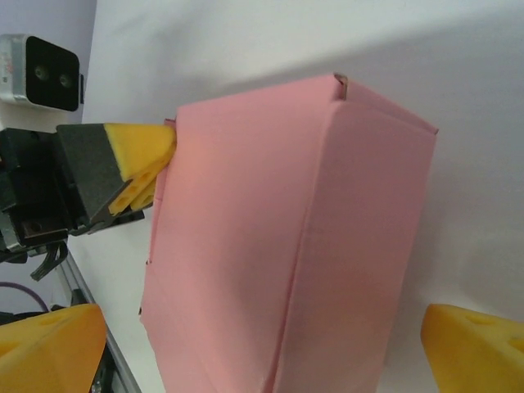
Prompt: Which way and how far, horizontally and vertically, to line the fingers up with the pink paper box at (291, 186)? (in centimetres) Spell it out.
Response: Right one centimetre / up four centimetres

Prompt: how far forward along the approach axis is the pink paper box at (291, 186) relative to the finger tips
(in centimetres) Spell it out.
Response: One centimetre

